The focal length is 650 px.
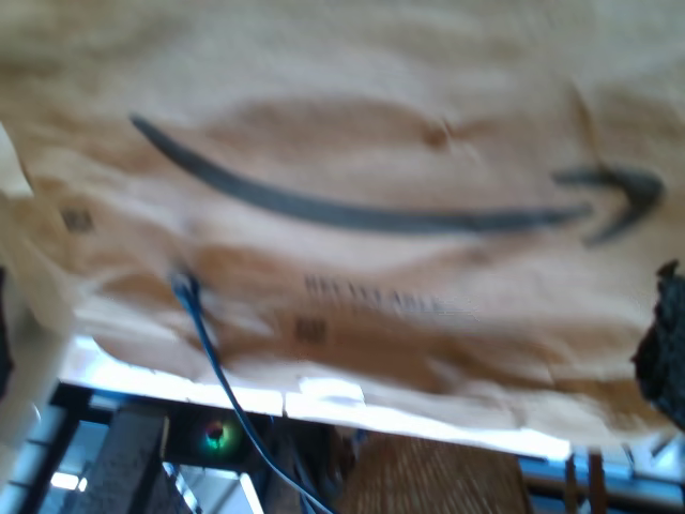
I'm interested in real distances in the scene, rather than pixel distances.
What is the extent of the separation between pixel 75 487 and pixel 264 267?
2.308 metres

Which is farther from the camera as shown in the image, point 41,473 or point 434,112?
point 41,473

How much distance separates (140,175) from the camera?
0.393 metres

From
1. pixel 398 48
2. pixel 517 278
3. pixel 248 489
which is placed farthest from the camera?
pixel 248 489

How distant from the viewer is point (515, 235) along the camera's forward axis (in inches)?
14.69

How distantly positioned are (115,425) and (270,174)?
239.9 centimetres

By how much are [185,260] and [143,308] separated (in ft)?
0.245

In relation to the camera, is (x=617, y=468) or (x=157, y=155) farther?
(x=617, y=468)

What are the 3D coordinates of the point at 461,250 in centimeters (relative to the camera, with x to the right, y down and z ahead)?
(7.3, -0.7, 38.8)

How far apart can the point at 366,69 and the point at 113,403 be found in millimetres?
2526

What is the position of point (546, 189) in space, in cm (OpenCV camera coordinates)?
(10.9, -3.8, 34.7)

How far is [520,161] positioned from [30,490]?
8.103 feet

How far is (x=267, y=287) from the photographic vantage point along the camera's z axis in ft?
1.479

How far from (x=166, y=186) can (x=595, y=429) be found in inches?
13.20

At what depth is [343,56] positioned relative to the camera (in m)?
0.312

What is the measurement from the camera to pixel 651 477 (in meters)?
2.285

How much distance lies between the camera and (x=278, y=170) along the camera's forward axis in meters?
0.370

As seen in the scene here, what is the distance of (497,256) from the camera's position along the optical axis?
387 millimetres

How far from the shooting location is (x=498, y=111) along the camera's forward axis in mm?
319

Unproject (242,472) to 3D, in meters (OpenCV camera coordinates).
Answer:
(-0.243, 0.528, 1.636)

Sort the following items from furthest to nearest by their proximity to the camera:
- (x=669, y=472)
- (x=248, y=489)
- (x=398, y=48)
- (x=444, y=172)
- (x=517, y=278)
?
(x=669, y=472), (x=248, y=489), (x=517, y=278), (x=444, y=172), (x=398, y=48)

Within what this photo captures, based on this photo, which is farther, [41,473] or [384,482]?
[41,473]

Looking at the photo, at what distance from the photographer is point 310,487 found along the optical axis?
1905 mm
